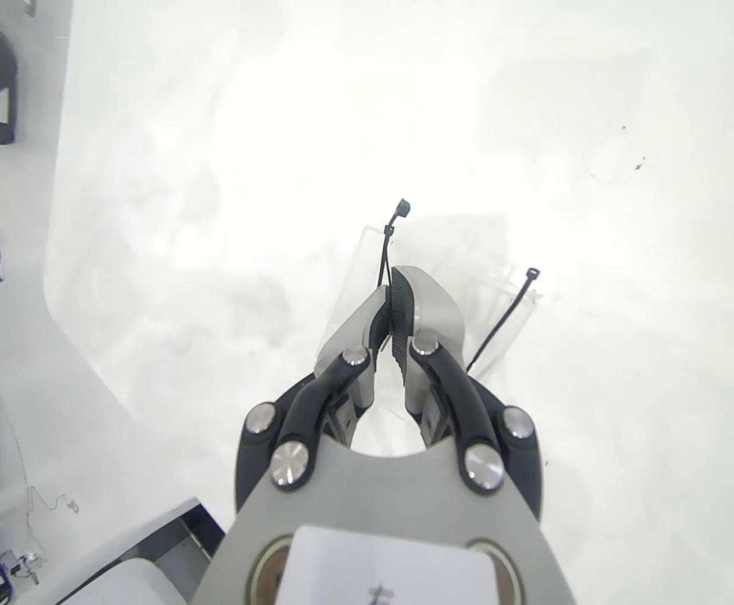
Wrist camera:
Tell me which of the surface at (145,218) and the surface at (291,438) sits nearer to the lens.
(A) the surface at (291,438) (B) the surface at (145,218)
A
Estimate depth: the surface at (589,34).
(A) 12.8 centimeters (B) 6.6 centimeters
A
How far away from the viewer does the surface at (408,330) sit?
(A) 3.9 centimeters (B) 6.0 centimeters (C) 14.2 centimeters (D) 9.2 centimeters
D
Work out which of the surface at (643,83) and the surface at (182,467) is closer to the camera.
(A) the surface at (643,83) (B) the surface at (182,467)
A
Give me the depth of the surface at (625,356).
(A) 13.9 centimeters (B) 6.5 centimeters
A
